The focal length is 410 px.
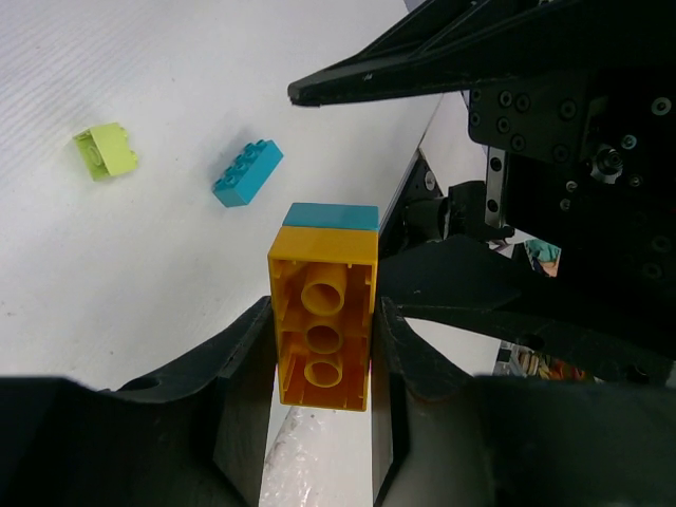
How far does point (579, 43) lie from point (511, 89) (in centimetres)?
5.1

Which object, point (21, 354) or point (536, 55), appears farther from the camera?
point (21, 354)

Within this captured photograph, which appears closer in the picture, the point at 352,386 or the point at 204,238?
the point at 352,386

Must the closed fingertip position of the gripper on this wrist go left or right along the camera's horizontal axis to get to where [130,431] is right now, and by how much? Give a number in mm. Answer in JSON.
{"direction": "left", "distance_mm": 19}

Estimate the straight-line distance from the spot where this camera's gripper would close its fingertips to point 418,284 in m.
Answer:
0.04

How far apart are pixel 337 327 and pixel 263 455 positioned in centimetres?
4.3

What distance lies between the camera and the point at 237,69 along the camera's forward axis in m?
0.37

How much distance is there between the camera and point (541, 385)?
3.4 cm

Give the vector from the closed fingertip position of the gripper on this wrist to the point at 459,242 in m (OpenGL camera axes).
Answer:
(0.063, 0.025, -0.038)

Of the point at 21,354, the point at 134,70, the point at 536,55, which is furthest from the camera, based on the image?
the point at 134,70

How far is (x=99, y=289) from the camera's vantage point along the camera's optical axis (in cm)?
28.5

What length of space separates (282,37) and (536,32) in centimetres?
36.4

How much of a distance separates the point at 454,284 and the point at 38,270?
0.25 m

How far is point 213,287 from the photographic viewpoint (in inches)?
13.98

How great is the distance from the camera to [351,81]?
11.8 cm

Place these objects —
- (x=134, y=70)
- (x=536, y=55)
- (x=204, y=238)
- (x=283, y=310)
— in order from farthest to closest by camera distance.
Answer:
1. (x=204, y=238)
2. (x=134, y=70)
3. (x=283, y=310)
4. (x=536, y=55)

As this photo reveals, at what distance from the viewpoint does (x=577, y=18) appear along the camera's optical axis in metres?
0.10

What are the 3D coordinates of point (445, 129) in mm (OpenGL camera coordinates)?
(183, 214, -674)

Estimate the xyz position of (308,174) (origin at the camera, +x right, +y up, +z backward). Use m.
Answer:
(-0.026, 0.091, -0.441)

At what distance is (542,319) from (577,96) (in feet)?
0.24

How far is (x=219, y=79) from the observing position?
35.5 centimetres

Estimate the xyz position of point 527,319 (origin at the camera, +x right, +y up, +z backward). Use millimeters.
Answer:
(69, -21, -146)

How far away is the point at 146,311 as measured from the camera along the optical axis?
0.31m

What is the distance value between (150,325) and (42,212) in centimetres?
10.7

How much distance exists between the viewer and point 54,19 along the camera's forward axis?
26.2 cm

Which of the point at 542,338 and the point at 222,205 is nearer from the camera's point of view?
the point at 542,338

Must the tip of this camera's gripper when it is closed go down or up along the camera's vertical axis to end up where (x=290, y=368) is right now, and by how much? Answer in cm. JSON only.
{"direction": "down", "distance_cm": 2.0}
